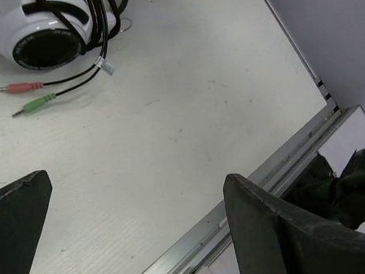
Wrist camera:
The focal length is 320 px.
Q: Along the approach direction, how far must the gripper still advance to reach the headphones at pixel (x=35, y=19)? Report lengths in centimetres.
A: Approximately 16.9 centimetres.
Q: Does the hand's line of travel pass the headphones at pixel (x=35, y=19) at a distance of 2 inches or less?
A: Nope.
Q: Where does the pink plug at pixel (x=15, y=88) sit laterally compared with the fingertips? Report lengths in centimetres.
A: Probably 12.9 centimetres to the left.
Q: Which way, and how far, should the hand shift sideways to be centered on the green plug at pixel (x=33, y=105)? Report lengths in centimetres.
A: Estimate: 11.2 centimetres to the left.
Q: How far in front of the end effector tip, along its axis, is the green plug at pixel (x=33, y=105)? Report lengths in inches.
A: 6.1 inches from the fingertips.
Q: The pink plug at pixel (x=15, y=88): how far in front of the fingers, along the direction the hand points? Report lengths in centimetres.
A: About 16.7 centimetres.
